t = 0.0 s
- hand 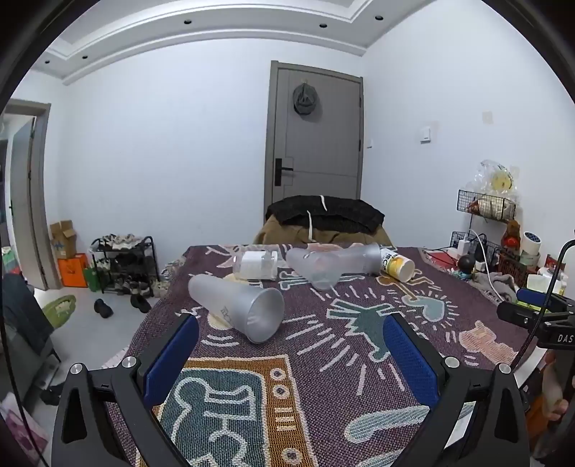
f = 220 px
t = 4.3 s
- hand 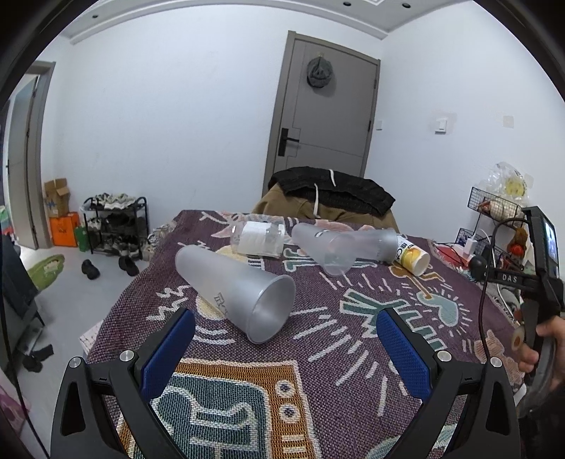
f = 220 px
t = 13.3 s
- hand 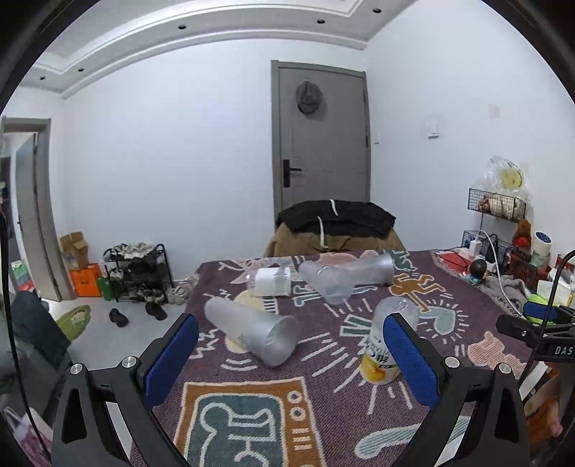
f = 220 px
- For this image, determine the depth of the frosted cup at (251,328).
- It's about 0.32 m away.
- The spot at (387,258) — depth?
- The spot at (387,258) sits about 0.54 m away.
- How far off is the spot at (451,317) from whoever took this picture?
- That's 0.39 m.
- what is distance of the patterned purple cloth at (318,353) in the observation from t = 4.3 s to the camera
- The depth is 0.24 m.
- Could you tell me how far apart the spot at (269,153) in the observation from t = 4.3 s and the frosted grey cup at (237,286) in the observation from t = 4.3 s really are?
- It comes to 1.63 m.
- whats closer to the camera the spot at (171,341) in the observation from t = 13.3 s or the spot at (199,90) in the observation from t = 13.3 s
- The spot at (171,341) in the observation from t = 13.3 s is nearer.
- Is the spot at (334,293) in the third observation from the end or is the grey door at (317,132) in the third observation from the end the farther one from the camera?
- Farther: the grey door at (317,132) in the third observation from the end
